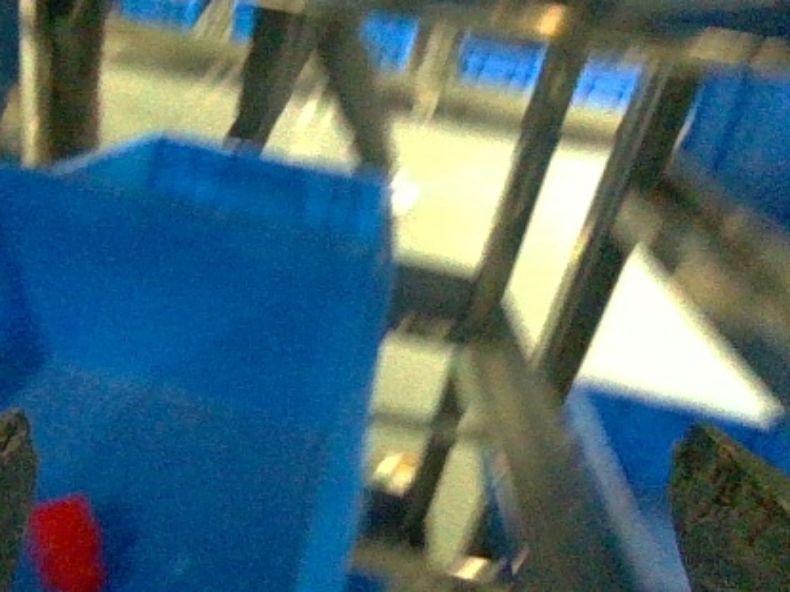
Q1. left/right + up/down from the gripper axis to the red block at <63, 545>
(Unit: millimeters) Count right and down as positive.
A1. [-135, 276]

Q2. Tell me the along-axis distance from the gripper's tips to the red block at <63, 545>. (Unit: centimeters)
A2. 21.4

